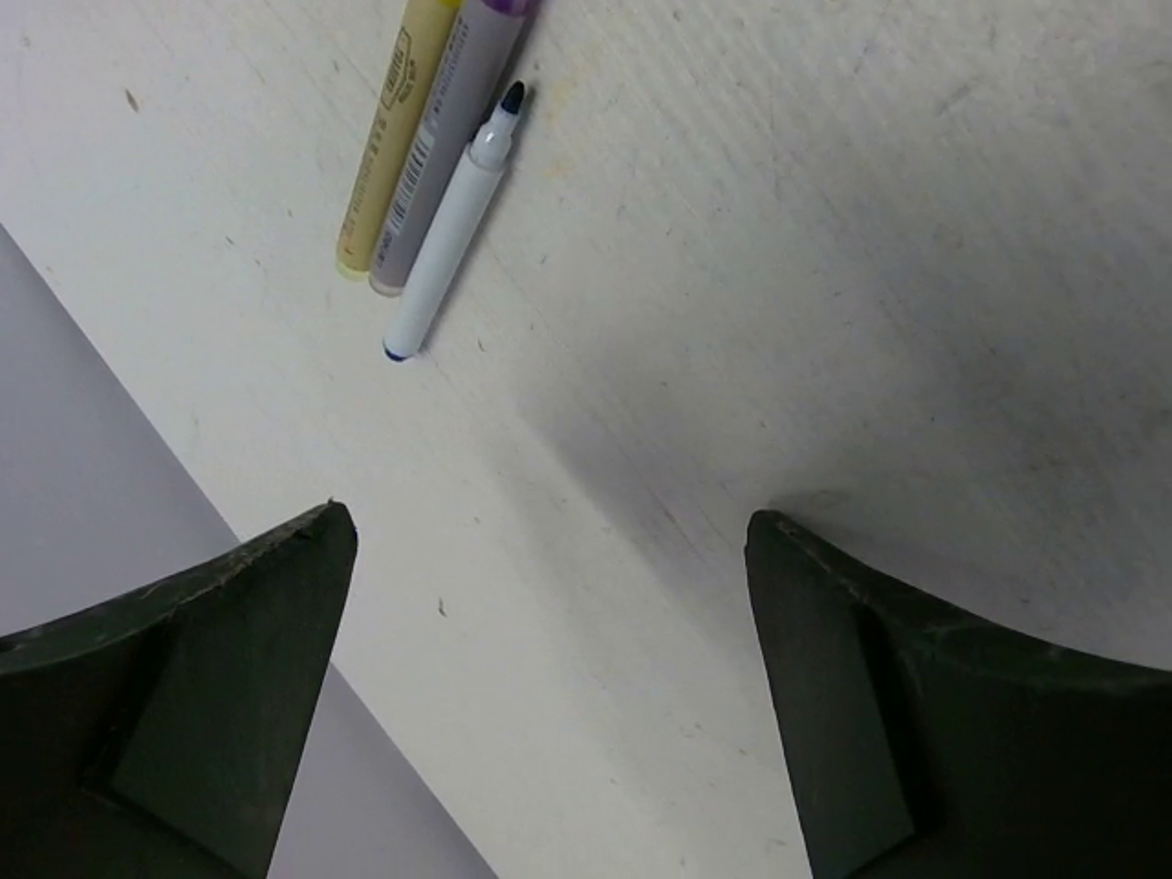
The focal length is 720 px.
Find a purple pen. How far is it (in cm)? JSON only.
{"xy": [486, 32], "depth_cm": 12.5}
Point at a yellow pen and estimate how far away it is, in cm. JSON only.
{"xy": [379, 178], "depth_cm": 16.1}
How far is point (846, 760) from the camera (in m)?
0.10
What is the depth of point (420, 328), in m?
0.19
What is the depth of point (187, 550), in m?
0.41
